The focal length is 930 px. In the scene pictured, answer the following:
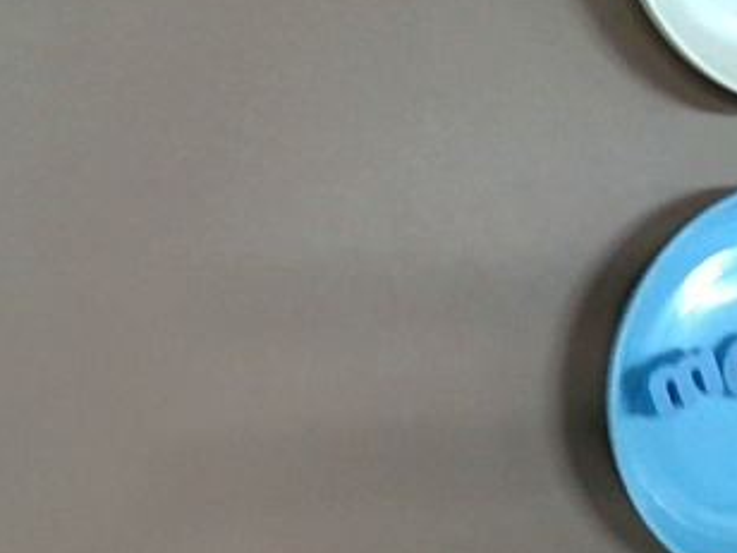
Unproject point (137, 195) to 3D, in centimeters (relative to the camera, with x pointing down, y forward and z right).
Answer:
(-3.5, 38.9, -9.9)

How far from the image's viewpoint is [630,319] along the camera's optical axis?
43.9 cm

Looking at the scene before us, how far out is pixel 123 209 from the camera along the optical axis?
1.270 feet

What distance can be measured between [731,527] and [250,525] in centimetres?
24.2

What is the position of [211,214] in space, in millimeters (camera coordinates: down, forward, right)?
(-27, 399, -68)

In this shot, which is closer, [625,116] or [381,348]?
[381,348]

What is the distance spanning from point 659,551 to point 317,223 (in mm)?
240

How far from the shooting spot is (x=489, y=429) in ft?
1.451

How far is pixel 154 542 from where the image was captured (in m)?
0.395

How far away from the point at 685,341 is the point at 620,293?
0.039 metres

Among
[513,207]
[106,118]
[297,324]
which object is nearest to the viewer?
[106,118]

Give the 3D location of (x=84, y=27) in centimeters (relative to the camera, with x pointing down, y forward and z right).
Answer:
(-10.4, 38.0, -11.8)

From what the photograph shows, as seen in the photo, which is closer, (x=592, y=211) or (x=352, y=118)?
(x=352, y=118)

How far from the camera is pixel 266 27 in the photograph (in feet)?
1.325

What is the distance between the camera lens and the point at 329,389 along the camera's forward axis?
1.369 ft

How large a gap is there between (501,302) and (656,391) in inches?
3.31

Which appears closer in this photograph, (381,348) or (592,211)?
(381,348)

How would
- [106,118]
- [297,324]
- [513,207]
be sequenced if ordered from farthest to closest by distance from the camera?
[513,207] > [297,324] > [106,118]

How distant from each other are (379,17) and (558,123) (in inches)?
3.86

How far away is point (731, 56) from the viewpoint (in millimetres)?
465

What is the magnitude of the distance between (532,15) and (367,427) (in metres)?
0.204

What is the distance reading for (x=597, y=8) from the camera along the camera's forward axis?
45.2 cm

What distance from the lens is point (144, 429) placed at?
0.392 m
